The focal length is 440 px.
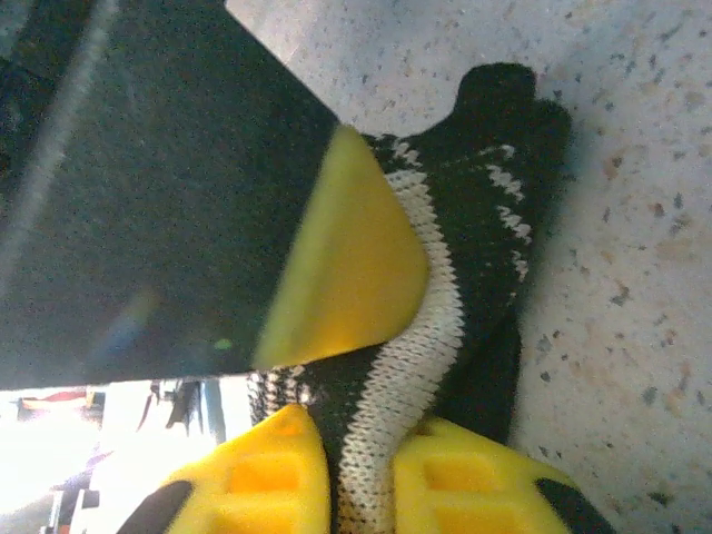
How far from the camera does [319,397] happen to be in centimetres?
8.2

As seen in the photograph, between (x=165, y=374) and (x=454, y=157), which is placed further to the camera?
(x=454, y=157)

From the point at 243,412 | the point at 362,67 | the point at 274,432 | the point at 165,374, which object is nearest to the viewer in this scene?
the point at 165,374

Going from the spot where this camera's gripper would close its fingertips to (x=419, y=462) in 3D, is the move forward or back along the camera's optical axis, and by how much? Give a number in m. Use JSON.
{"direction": "back", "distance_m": 0.025}

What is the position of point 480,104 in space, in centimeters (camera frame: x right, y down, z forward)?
(2.6, -3.6, 9.3)

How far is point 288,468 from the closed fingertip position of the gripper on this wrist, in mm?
26

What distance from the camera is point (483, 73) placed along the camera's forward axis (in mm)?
96

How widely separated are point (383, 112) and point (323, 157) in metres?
0.106

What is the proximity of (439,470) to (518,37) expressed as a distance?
101mm

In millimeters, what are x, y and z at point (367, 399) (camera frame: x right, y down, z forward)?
(2, 22, 75)

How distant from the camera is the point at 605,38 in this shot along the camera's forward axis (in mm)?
88

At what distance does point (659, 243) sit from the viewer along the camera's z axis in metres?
0.074

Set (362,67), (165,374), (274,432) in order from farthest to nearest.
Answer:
(362,67), (274,432), (165,374)

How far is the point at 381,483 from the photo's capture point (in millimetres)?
69

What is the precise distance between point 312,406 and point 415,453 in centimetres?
2.2

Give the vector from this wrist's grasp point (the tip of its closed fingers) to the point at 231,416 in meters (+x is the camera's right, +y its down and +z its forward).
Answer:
(-0.070, 0.044, 0.143)

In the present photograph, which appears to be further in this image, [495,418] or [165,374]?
[495,418]

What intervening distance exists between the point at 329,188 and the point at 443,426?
4.9 centimetres

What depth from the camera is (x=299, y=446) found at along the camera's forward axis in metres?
0.073

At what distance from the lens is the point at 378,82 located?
0.162 m

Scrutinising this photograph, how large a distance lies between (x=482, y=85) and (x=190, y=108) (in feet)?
0.220

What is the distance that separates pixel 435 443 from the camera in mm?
74

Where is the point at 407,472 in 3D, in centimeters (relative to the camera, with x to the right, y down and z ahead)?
(0.8, 3.0, 6.5)

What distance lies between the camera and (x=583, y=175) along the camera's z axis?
0.286 feet

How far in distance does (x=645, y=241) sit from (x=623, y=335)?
1.7 centimetres

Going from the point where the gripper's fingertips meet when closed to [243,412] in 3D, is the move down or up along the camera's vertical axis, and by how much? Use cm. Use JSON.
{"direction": "down", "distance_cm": 3.8}

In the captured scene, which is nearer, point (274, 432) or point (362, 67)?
point (274, 432)
